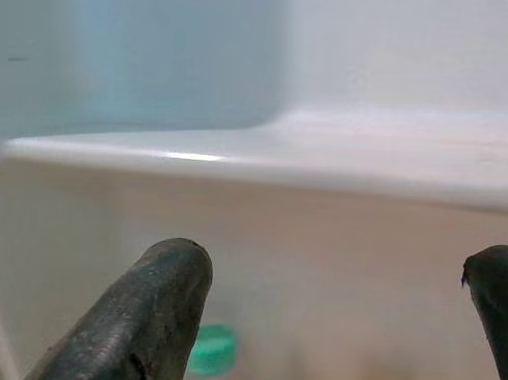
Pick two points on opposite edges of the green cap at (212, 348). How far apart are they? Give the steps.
True size: about 2.6 cm
Opposite edges: (212, 325), (212, 376)
Size in pixels = 376 - 325 = 51 px
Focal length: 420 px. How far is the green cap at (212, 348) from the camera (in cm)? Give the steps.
Distance = focal length * true size / size in pixels = 420 * 2.6 / 51 = 21.4 cm
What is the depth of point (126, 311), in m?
0.064
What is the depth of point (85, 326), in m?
0.062
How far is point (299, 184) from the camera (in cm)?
12.0
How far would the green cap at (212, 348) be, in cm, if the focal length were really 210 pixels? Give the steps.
Distance = focal length * true size / size in pixels = 210 * 2.6 / 51 = 10.7 cm
